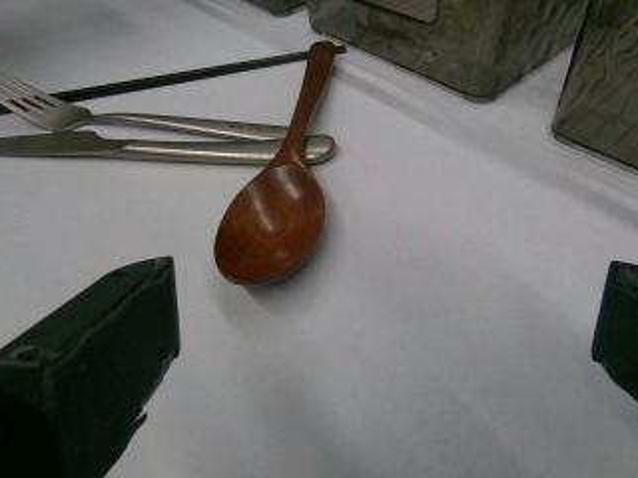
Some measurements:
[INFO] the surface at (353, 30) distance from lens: 265 millimeters
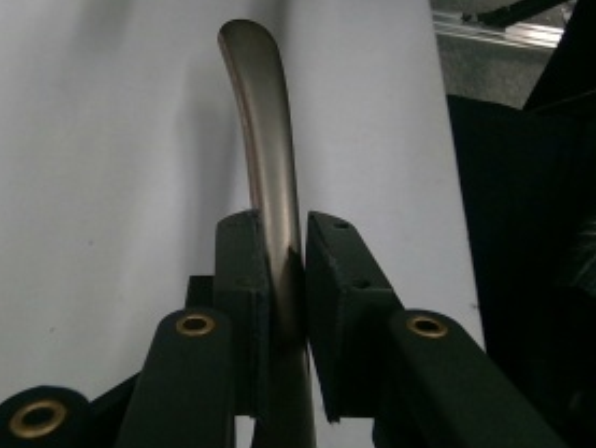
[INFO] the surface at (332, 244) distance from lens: 90 millimeters
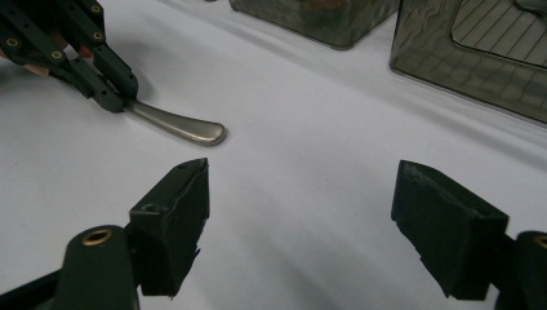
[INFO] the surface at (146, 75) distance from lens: 240 millimeters
